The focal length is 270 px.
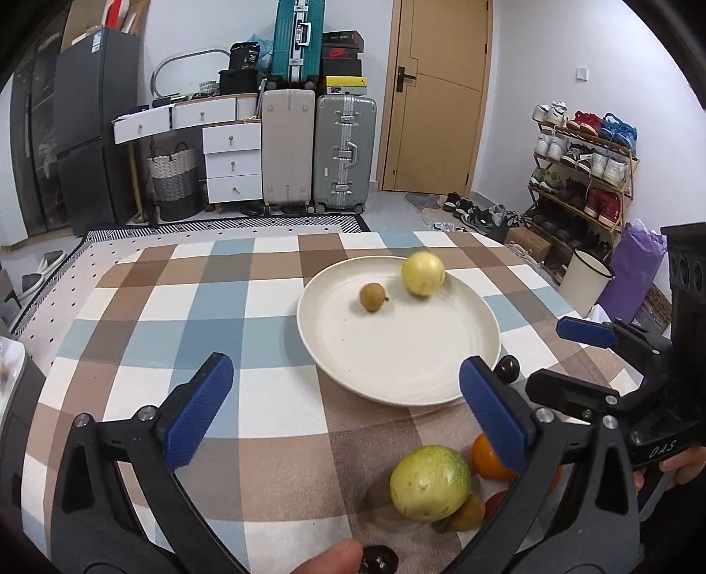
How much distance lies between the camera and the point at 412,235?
0.447 m

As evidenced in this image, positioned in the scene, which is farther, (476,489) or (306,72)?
(306,72)

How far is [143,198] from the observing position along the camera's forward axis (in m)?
1.480

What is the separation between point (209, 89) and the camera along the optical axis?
1255 mm

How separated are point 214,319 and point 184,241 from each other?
128.3 cm

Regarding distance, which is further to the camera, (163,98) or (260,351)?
(163,98)

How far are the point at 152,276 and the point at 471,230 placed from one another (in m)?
1.792

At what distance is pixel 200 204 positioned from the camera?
157.6cm

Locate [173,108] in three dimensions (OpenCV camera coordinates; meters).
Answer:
(-0.986, -0.961, 1.088)

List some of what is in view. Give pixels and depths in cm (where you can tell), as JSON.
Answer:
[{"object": "yellow round fruit", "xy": [423, 273], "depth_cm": 28.5}, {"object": "cream plate", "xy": [396, 353], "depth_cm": 24.0}, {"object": "white bin", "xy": [586, 282]}, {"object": "small brown fruit", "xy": [373, 297], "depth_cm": 27.3}, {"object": "dark plum", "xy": [508, 368], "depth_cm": 20.5}, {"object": "shoe rack", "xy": [582, 176]}]

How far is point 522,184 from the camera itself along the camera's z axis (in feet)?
5.870

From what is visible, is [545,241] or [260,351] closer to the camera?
[260,351]

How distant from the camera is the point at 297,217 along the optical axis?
5.265 ft

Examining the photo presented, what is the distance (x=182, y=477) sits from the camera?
0.124m

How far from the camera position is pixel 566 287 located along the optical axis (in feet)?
3.269

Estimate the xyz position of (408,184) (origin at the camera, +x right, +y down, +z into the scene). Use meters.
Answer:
(0.564, -0.832, 2.310)

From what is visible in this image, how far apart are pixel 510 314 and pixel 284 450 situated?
297 mm

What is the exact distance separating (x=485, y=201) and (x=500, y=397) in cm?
262.2
